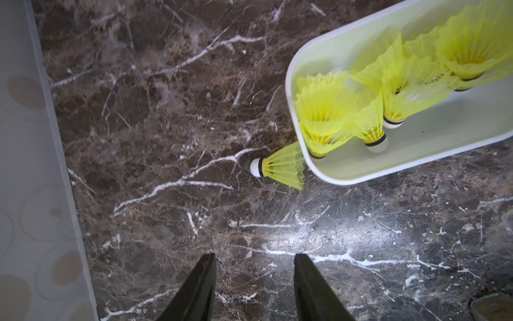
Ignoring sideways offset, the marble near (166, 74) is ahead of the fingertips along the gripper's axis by 26.1 cm.
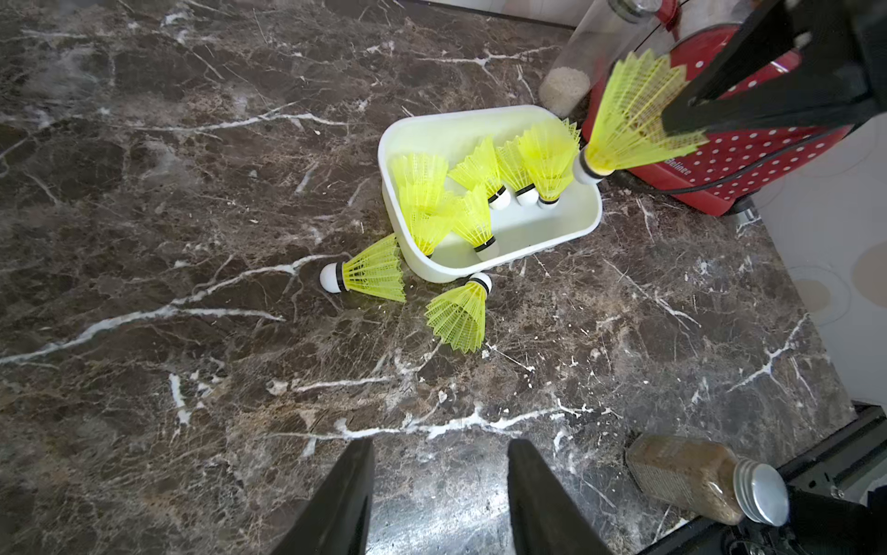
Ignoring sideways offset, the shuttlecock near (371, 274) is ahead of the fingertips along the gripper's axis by 19.0 cm.
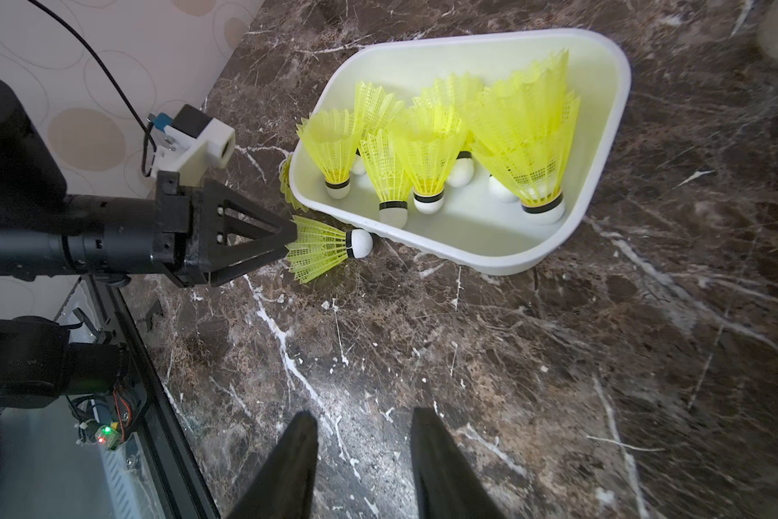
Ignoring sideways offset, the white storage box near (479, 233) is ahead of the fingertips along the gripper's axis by 16.7 cm.
